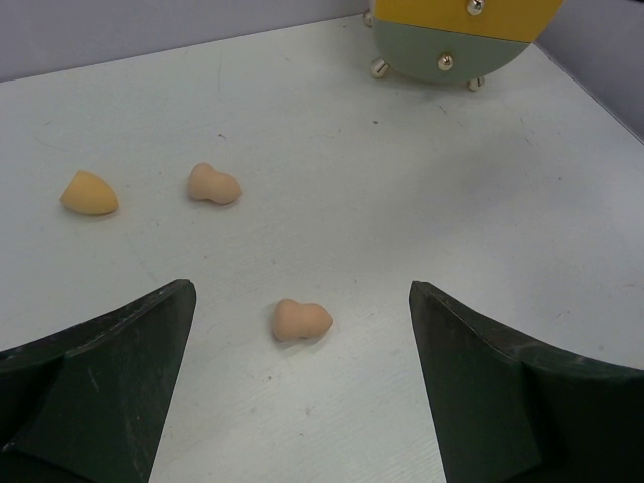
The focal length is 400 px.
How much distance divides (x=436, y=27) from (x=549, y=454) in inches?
21.28

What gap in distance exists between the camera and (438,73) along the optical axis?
554 mm

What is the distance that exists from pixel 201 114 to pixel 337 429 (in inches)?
15.49

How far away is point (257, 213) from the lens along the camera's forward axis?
0.439 metres

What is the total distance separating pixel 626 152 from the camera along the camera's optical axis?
0.590m

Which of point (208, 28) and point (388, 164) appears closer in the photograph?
point (388, 164)

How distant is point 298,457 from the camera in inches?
13.11

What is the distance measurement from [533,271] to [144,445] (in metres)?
0.467

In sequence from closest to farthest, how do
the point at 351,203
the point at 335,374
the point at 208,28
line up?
the point at 335,374, the point at 351,203, the point at 208,28

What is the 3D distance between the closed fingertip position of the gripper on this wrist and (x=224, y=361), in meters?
0.241

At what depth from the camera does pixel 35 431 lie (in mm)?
67

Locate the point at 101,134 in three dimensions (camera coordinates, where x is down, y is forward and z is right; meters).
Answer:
(-0.130, 0.457, -0.249)

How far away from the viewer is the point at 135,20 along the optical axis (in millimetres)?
492

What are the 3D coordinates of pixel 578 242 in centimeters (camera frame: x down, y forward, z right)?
(-0.4, 49.2, 33.2)

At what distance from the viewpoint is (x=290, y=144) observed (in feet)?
1.618

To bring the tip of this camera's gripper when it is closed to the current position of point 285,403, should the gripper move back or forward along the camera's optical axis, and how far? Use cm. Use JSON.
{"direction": "forward", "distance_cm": 20.3}

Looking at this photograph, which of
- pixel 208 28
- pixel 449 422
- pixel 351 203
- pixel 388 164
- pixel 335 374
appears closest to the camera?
pixel 449 422

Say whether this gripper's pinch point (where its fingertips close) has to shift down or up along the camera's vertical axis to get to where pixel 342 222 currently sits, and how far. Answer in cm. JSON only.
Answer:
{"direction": "up", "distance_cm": 4.2}

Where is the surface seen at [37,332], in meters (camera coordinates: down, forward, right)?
(0.077, 0.347, -0.246)

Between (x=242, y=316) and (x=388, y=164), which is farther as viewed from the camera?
(x=388, y=164)

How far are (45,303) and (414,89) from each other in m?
0.535

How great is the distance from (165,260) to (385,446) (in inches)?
10.75

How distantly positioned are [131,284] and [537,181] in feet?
1.702

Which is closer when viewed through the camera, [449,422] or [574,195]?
[449,422]

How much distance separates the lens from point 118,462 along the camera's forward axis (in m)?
0.095

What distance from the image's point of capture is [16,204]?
40.0cm

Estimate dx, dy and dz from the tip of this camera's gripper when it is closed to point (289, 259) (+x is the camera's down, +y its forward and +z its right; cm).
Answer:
(-0.2, 27.0, -2.1)
